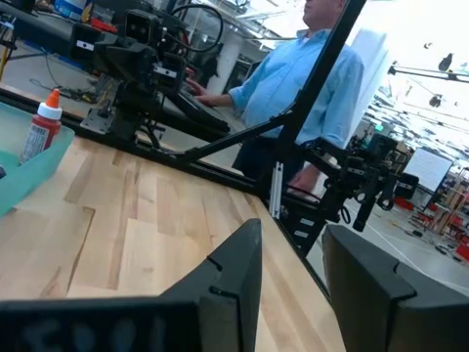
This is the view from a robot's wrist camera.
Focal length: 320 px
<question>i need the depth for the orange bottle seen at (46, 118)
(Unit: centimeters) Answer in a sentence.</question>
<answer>In camera coordinates, the orange bottle seen at (46, 118) has a depth of 41.1 centimeters.</answer>
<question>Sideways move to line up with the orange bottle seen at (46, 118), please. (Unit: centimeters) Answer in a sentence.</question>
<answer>The off-center distance of the orange bottle seen at (46, 118) from the gripper centerline is 30.1 centimeters left.</answer>
